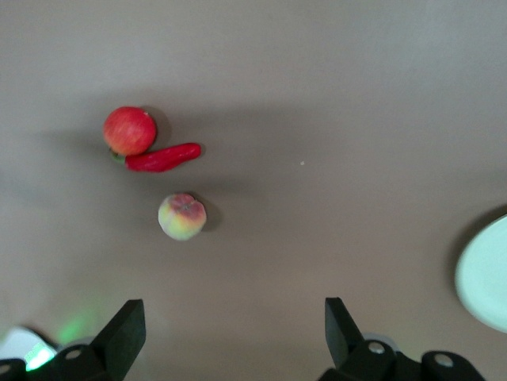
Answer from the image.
- With the gripper fingers opening to 6.7 inches, is the red fruit located at <129, 127> narrow enough to fit between them? (yes/no)
= yes
- The red fruit located at <129, 127> stays where it is. Does the peach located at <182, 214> need to move up or down in the image to get there?
= up
- Is the width of the peach over 1.6 inches? (yes/no)
= yes
